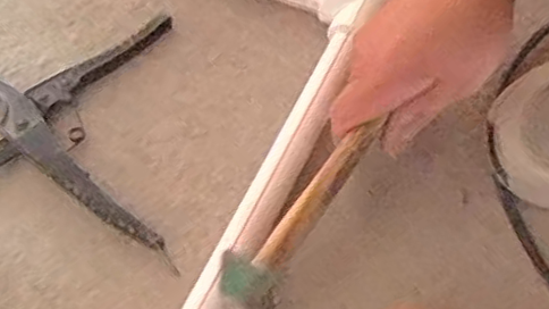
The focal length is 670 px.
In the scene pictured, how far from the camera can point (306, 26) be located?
530 mm

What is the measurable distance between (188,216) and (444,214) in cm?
17.3

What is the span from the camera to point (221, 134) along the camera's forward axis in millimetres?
488

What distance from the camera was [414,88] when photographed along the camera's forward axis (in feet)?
1.318

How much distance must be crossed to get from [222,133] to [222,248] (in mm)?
99

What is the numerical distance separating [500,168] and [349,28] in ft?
0.473

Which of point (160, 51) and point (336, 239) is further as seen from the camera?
point (160, 51)

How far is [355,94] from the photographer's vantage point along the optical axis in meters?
0.416

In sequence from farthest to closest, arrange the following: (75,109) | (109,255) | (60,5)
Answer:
1. (60,5)
2. (75,109)
3. (109,255)

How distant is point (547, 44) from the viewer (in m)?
0.539

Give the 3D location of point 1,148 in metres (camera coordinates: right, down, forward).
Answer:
(-0.195, -0.004, 0.468)

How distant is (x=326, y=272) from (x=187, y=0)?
248 millimetres

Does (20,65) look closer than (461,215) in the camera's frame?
No

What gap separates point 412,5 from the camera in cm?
40.8

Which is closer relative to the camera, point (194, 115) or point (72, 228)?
point (72, 228)

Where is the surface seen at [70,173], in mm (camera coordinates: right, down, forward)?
(-144, 13, 466)

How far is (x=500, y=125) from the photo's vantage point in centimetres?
45.1

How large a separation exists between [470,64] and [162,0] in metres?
0.260

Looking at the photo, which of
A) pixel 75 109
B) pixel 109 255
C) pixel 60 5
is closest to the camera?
pixel 109 255

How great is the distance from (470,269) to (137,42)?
0.290 meters

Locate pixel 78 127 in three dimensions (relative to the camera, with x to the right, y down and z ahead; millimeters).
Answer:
(-143, -19, 482)

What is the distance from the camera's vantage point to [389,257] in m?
0.446

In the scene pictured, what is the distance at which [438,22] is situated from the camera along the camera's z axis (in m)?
0.395
